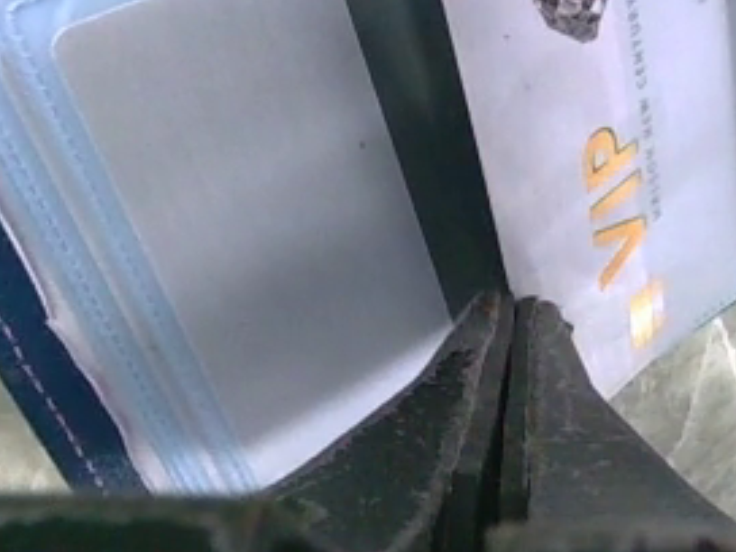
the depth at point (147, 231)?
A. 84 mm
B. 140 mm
B.
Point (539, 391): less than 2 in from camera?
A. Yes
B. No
B.
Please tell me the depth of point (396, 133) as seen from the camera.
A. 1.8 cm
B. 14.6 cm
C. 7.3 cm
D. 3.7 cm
B.
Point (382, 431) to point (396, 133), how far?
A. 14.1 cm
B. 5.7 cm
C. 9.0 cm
B.
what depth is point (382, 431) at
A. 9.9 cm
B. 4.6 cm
A.
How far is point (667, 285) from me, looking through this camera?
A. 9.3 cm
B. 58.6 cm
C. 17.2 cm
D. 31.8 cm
C.
